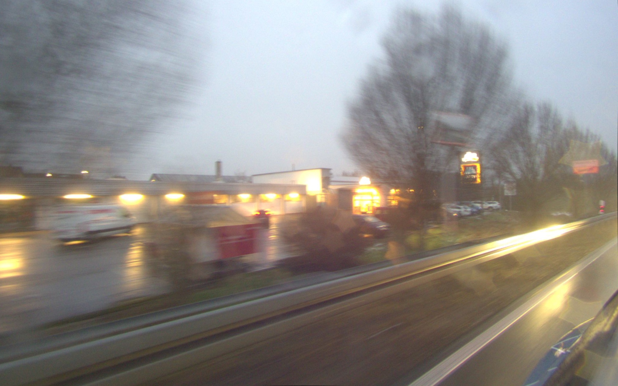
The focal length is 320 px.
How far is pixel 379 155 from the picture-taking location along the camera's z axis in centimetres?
1190

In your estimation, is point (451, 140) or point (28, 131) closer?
point (28, 131)

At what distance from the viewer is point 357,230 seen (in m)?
13.2

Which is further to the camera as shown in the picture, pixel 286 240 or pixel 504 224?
pixel 504 224

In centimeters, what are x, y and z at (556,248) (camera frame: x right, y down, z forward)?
(720, 163, 916)

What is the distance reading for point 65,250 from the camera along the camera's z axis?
1933cm

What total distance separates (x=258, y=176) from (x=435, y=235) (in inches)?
2045

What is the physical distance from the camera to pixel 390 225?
2055cm

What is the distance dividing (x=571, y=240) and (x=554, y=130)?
9881mm

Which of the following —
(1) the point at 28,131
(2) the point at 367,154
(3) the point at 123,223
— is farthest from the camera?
(2) the point at 367,154

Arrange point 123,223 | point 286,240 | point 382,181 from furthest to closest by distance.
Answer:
1. point 286,240
2. point 382,181
3. point 123,223

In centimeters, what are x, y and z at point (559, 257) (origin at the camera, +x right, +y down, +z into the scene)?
(612, 159, 769)

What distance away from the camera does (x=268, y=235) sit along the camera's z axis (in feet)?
74.5

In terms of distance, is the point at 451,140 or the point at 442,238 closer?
the point at 451,140

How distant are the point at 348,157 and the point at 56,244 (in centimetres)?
1867

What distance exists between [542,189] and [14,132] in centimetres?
2275

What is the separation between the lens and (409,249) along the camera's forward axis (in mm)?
18892

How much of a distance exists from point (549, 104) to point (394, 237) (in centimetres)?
1161

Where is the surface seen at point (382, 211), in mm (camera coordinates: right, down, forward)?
(5025, 1401, 20608)

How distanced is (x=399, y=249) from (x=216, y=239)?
11505 millimetres

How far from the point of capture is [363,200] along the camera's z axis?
58.6 metres

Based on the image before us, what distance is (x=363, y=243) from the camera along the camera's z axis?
1358 centimetres

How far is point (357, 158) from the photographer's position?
12.0 m
